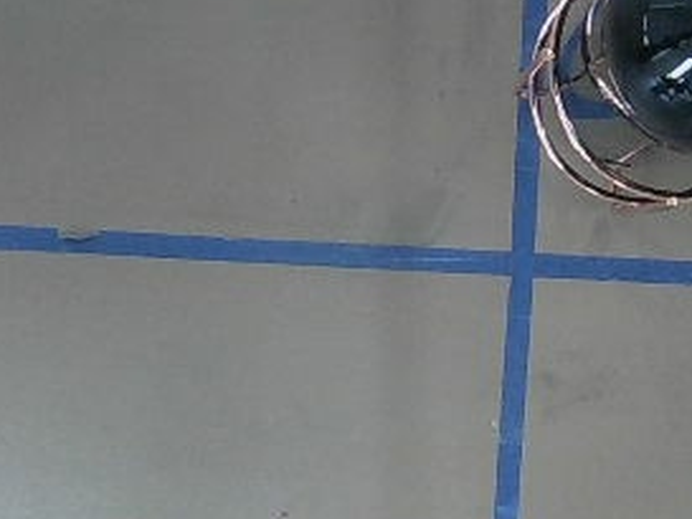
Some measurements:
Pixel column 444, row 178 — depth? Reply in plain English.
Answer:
The estimated depth of pixel column 444, row 178 from the camera is 48.6 cm.
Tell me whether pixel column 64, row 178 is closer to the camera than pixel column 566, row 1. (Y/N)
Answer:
N.
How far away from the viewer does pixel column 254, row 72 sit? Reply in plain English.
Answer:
The estimated depth of pixel column 254, row 72 from the camera is 48.9 cm.
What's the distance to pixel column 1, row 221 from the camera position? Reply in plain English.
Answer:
Pixel column 1, row 221 is at a depth of 49.6 cm.
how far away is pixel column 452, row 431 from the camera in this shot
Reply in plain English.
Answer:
Relative to the camera, pixel column 452, row 431 sits at a depth of 48.7 cm.
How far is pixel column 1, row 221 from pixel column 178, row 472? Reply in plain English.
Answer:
As the crow flies, pixel column 1, row 221 to pixel column 178, row 472 is 12.6 cm.
